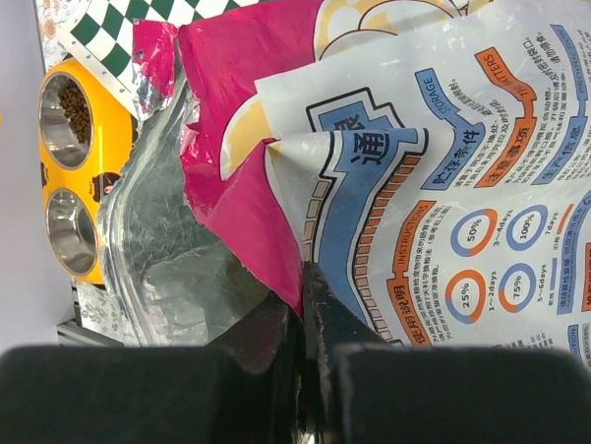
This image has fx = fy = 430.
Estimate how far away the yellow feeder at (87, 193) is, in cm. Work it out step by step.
Real size: about 31.7 cm
Edge pixels: (87, 70), (87, 282)
Apparent size = 282 - 70 = 212 px
Depth = focal length * real size / apparent size = 430 * 31.7 / 212 = 64.3 cm
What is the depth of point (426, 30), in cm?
17.3
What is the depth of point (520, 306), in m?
0.207
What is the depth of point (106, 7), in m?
0.580
